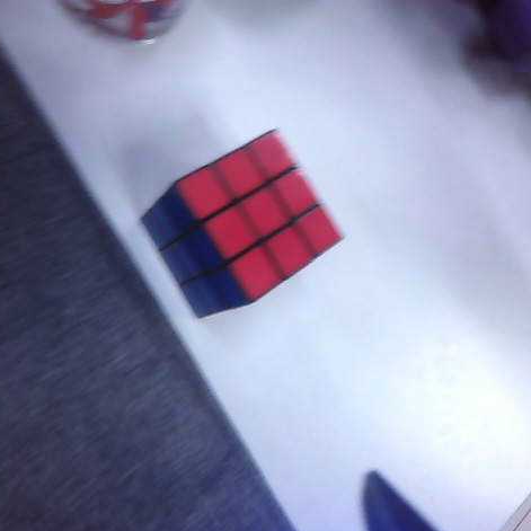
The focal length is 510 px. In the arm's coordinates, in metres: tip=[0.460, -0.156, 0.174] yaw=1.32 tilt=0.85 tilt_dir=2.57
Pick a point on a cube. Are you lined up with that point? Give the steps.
Cube: at (236, 226)
Where the gripper would land if it went straight down: (88, 444)
Gap right in the picture ≈ 0.043 m
Gap up in the picture ≈ 0.084 m
Picture right, in the arm's axes = (cos(yaw), sin(yaw)) = (cos(1.32), sin(1.32)) = (0.248, 0.969)
Picture up, in the arm's axes = (-sin(yaw), cos(yaw)) = (-0.969, 0.248)
Move = gap right · picture right + gap up · picture up = 0.043 · (0.248, 0.969) + 0.084 · (-0.969, 0.248) = (-0.071, 0.062) m
Goal = tip + move = (0.460, -0.156) + (-0.071, 0.062) = (0.389, -0.094) m
Distance to move = √((-0.071)² + 0.062²) = 0.094 m
Lined up (within 0.02 m)? 0.094 ≥ 0.02, so no
